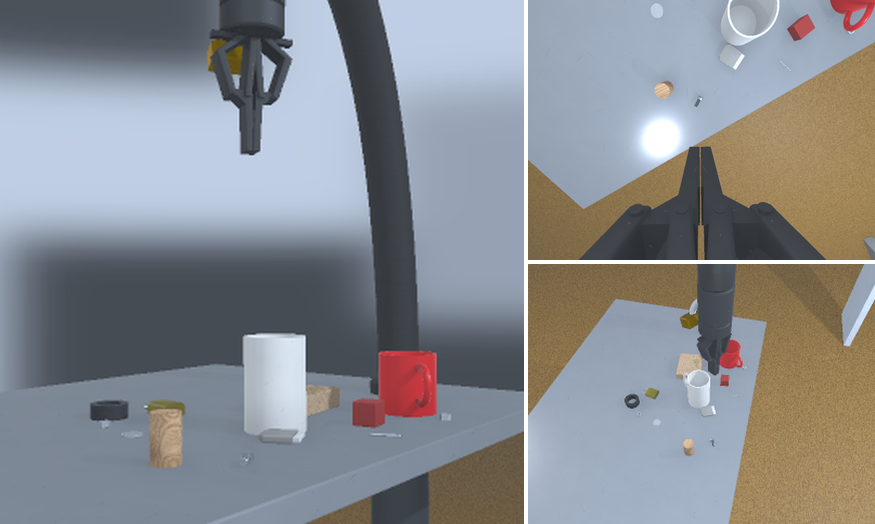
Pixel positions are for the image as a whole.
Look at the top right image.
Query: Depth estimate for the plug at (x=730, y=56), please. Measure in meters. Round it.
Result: 0.36 meters.
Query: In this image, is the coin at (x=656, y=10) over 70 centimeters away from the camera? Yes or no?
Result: No.
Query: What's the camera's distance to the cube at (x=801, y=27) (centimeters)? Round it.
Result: 32 centimeters.
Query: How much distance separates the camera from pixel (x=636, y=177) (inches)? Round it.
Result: 19 inches.
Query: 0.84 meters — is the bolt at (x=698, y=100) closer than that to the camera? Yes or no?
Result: Yes.
